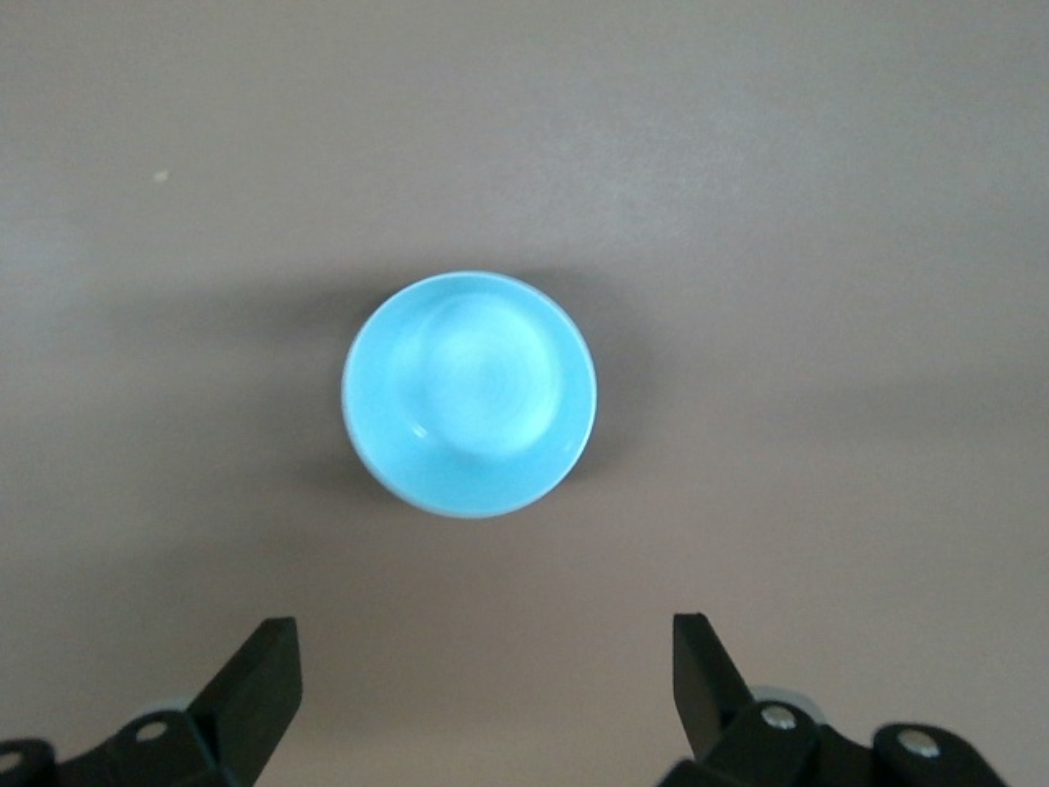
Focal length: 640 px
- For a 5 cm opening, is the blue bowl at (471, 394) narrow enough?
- No.
